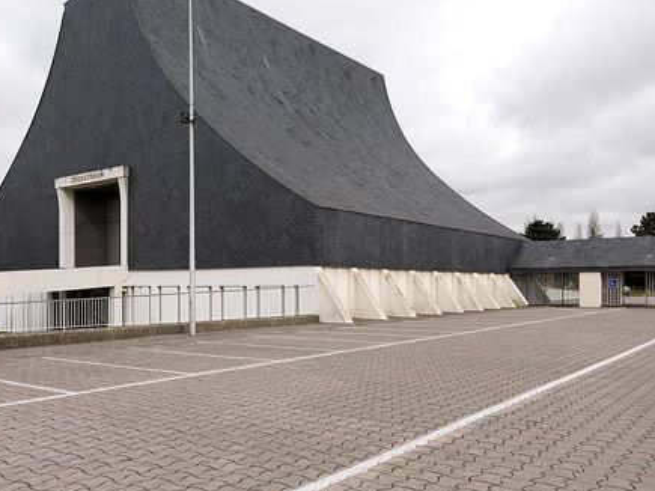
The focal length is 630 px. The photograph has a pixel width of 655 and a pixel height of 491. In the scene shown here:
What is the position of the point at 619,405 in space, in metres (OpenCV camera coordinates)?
(3.40, 1.90, 7.74)

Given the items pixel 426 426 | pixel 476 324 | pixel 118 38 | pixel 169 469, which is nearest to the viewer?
pixel 169 469

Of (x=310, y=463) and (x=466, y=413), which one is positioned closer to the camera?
(x=310, y=463)

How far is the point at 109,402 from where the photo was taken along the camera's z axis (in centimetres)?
706

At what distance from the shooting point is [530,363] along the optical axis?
11.8 meters

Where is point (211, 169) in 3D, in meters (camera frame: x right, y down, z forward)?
(-5.30, -3.43, 28.36)

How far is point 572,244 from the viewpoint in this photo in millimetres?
45742

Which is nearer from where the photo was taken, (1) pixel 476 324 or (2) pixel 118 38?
(1) pixel 476 324

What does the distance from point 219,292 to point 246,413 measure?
20.8 m

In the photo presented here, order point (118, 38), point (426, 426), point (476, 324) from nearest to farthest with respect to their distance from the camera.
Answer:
1. point (426, 426)
2. point (476, 324)
3. point (118, 38)

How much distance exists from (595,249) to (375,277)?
22.7 metres

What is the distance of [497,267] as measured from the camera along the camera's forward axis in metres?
43.2

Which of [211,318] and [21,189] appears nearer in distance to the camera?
[211,318]

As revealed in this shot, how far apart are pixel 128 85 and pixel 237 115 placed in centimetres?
612

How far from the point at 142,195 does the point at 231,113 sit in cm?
606

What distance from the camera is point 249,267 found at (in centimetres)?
2713

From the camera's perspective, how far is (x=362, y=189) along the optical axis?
3408 centimetres

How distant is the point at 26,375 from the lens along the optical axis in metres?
9.35

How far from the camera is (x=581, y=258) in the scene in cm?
4409

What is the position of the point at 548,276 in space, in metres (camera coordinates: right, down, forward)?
(15.19, 2.26, 45.96)

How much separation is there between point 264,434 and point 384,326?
1804 centimetres

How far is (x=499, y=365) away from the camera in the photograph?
1146 centimetres

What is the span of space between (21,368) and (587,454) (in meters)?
8.93
